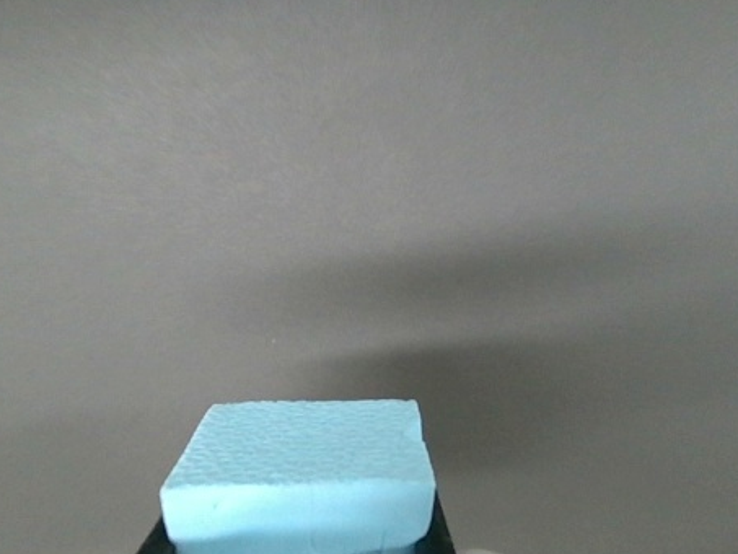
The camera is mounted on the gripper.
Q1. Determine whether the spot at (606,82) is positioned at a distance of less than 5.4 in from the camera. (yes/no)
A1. No.

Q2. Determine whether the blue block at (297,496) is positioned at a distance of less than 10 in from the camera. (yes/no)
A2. Yes.

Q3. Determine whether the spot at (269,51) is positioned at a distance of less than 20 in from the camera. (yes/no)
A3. Yes.

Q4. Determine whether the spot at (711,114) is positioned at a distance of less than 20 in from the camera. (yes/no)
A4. Yes.

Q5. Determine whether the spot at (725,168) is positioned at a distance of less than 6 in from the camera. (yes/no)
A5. No.

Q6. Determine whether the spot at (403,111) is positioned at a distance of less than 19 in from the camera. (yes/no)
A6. Yes.

